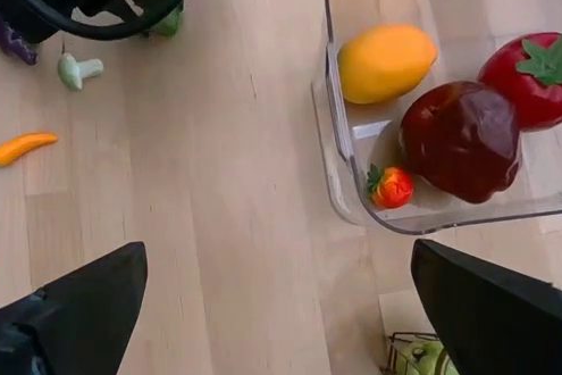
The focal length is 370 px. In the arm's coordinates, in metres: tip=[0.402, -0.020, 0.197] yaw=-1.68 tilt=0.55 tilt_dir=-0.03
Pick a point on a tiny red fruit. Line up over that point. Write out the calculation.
Tiny red fruit: at (389, 186)
Where the gripper would land: (262, 265)
Gap right in the picture ≈ 0.096 m
Gap up in the picture ≈ 0.058 m
Picture right, in the arm's axes = (cos(yaw), sin(yaw)) = (cos(-1.68), sin(-1.68)) = (-0.109, -0.994)
Picture up, in the arm's axes = (-sin(yaw), cos(yaw)) = (0.994, -0.109)
Move = gap right · picture right + gap up · picture up = 0.096 · (-0.109, -0.994) + 0.058 · (0.994, -0.109) = (0.047, -0.102) m
Goal = tip + move = (0.402, -0.020) + (0.047, -0.102) = (0.449, -0.122) m
Distance to move = √(0.047² + (-0.102)²) = 0.112 m
Lined up before moving (within 0.02 m)? 0.112 ≥ 0.02, so no
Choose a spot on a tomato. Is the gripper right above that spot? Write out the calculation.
Tomato: at (546, 72)
Where the gripper would land: (262, 265)
Gap right in the picture ≈ 0.192 m
Gap up in the picture ≈ 0.128 m
Picture right, in the arm's axes = (cos(yaw), sin(yaw)) = (cos(-1.68), sin(-1.68)) = (-0.109, -0.994)
Picture up, in the arm's axes = (-sin(yaw), cos(yaw)) = (0.994, -0.109)
Move = gap right · picture right + gap up · picture up = 0.192 · (-0.109, -0.994) + 0.128 · (0.994, -0.109) = (0.106, -0.205) m
Goal = tip + move = (0.402, -0.020) + (0.106, -0.205) = (0.508, -0.225) m
Distance to move = √(0.106² + (-0.205)²) = 0.231 m
Lined up (within 0.02 m)? 0.231 ≥ 0.02, so no
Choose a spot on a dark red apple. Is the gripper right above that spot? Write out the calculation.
Dark red apple: at (461, 135)
Where the gripper would land: (262, 265)
Gap right in the picture ≈ 0.129 m
Gap up in the picture ≈ 0.083 m
Picture right, in the arm's axes = (cos(yaw), sin(yaw)) = (cos(-1.68), sin(-1.68)) = (-0.109, -0.994)
Picture up, in the arm's axes = (-sin(yaw), cos(yaw)) = (0.994, -0.109)
Move = gap right · picture right + gap up · picture up = 0.129 · (-0.109, -0.994) + 0.083 · (0.994, -0.109) = (0.068, -0.137) m
Goal = tip + move = (0.402, -0.020) + (0.068, -0.137) = (0.470, -0.157) m
Distance to move = √(0.068² + (-0.137)²) = 0.153 m
Lined up (within 0.02 m)? 0.153 ≥ 0.02, so no
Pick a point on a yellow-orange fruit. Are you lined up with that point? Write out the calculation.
Yellow-orange fruit: at (386, 60)
Where the gripper would land: (262, 265)
Gap right in the picture ≈ 0.089 m
Gap up in the picture ≈ 0.145 m
Picture right, in the arm's axes = (cos(yaw), sin(yaw)) = (cos(-1.68), sin(-1.68)) = (-0.109, -0.994)
Picture up, in the arm's axes = (-sin(yaw), cos(yaw)) = (0.994, -0.109)
Move = gap right · picture right + gap up · picture up = 0.089 · (-0.109, -0.994) + 0.145 · (0.994, -0.109) = (0.134, -0.104) m
Goal = tip + move = (0.402, -0.020) + (0.134, -0.104) = (0.536, -0.124) m
Distance to move = √(0.134² + (-0.104)²) = 0.170 m
Lined up (within 0.02 m)? 0.170 ≥ 0.02, so no
